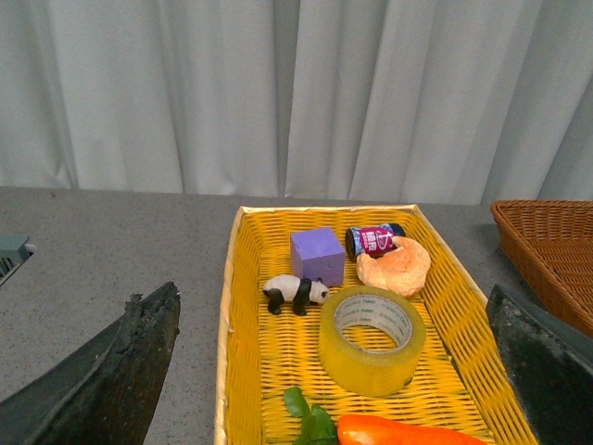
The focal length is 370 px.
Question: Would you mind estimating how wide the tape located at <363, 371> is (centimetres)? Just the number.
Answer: 9.9

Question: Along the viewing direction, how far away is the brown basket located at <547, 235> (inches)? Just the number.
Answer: 24.3

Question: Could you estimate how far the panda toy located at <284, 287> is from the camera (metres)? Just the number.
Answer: 0.439

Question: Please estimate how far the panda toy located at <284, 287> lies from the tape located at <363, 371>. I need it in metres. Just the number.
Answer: 0.136

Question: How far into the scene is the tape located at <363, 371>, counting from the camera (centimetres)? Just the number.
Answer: 34.8

